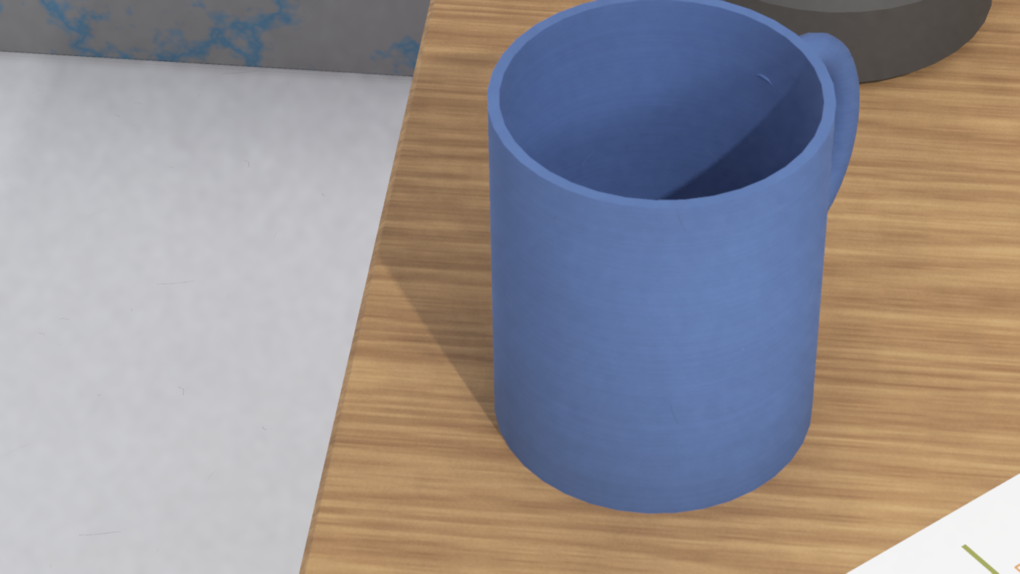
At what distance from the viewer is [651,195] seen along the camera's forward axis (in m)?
0.808

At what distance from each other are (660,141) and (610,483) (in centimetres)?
9.7

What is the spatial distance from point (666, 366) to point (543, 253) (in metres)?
0.043

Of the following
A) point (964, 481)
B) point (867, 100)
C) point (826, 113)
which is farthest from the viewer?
point (867, 100)

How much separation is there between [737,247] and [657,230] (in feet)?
0.072

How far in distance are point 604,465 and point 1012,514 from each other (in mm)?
108

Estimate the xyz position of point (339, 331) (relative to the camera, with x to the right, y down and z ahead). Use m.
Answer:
(-0.110, 0.028, 1.885)

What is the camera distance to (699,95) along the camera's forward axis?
0.782m

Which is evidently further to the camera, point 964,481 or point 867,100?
point 867,100

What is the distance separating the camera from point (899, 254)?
2.779 ft

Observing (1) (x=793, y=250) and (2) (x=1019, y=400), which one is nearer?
(1) (x=793, y=250)

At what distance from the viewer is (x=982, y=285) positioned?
837 mm

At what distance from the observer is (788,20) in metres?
0.889

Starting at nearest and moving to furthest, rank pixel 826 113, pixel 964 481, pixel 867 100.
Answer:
pixel 826 113, pixel 964 481, pixel 867 100

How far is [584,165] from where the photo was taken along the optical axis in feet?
2.609

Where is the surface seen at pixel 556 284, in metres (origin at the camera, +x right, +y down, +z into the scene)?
(0.012, -0.001, 0.729)

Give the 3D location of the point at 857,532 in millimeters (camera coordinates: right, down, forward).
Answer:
(91, 64, 765)

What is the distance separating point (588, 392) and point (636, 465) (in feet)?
0.086

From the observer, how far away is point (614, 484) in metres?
0.766

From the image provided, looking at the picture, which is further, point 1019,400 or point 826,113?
point 1019,400

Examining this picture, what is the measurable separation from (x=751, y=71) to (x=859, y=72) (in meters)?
0.138

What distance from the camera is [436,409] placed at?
80.1cm

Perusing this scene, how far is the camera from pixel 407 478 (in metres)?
0.781
